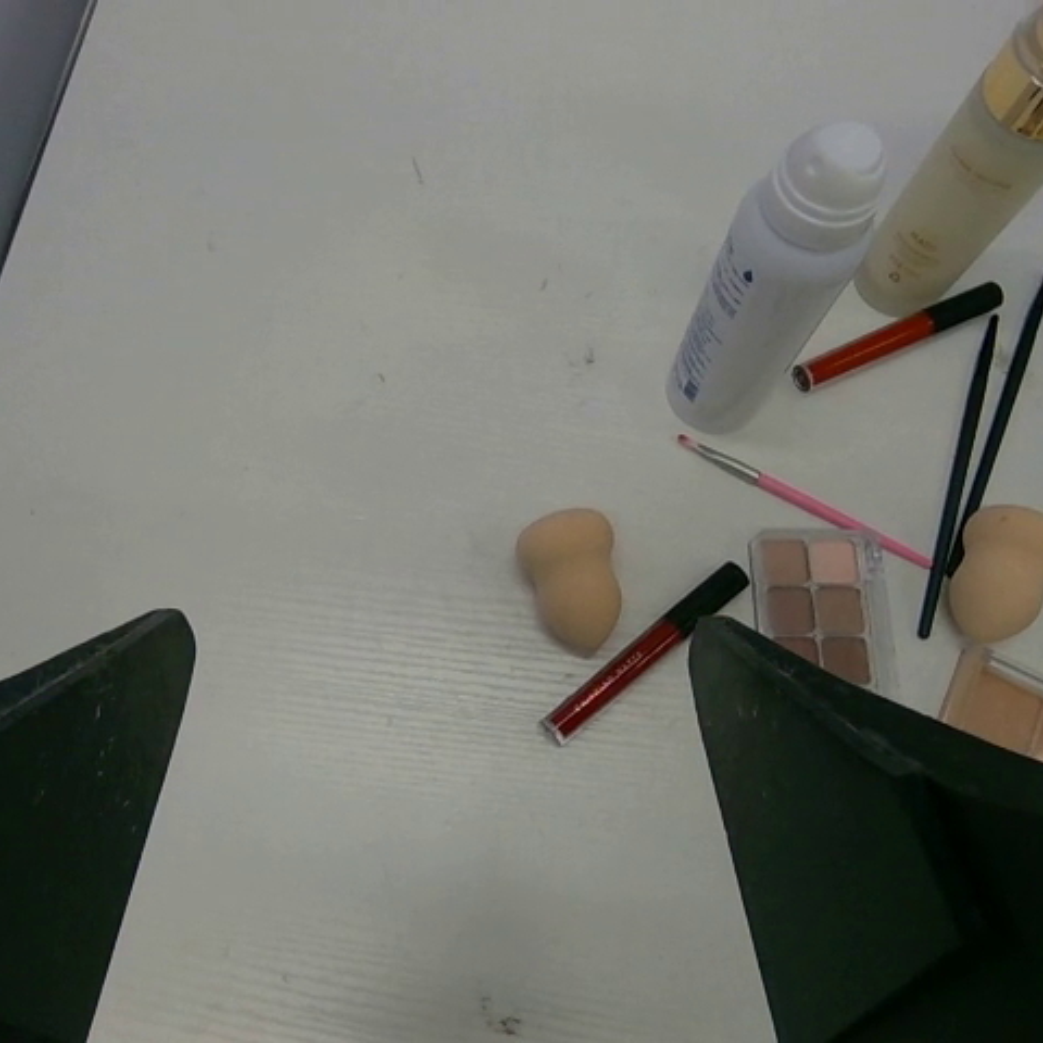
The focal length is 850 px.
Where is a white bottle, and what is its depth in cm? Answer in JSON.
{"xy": [796, 240], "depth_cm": 25.5}
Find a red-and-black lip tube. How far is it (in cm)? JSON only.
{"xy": [985, 298], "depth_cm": 38.2}
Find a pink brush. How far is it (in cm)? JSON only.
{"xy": [709, 455], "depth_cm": 37.2}
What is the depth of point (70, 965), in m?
0.107
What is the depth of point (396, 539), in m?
0.366
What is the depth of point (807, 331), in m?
0.300
